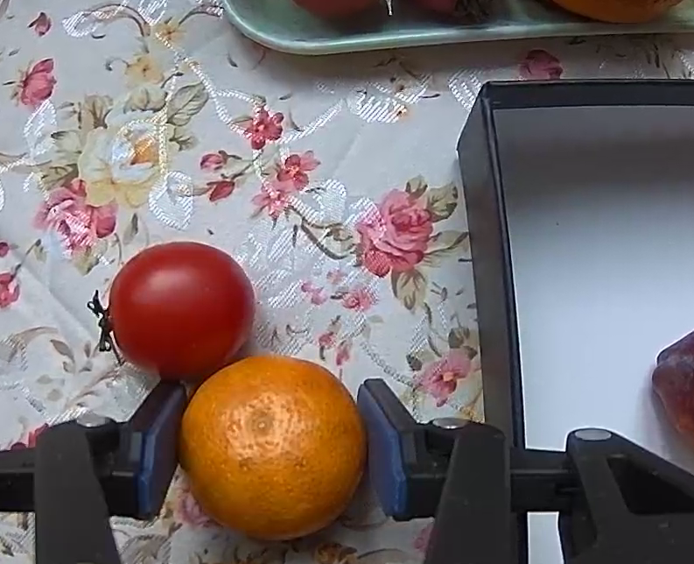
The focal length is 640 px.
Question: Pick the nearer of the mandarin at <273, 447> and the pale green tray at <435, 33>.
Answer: Going with the mandarin.

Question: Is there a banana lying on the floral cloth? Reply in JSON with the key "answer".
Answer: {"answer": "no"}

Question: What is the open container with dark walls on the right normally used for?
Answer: It is normally used for holding or storing things.

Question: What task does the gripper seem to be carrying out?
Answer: Picking up a piece of fruit

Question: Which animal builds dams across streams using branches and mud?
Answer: The beaver builds dams from branches and mud.

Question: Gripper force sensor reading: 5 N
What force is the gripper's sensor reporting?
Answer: 5 N

